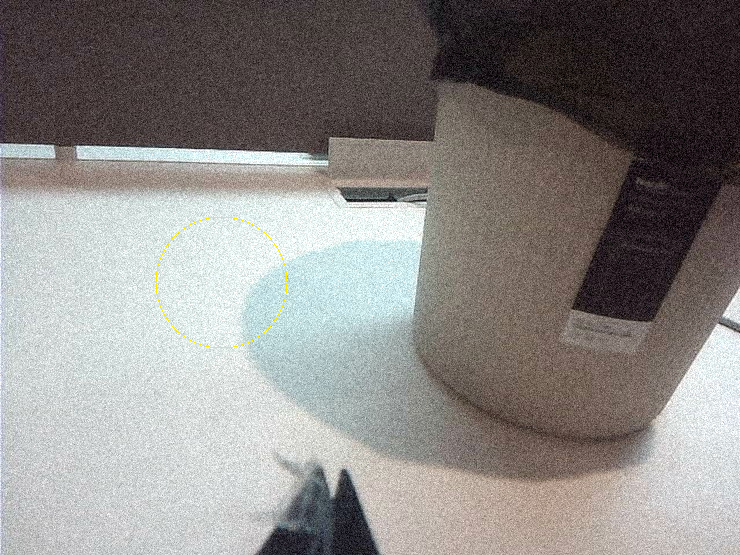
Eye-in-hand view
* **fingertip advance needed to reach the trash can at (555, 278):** 174 mm
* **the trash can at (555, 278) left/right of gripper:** Right
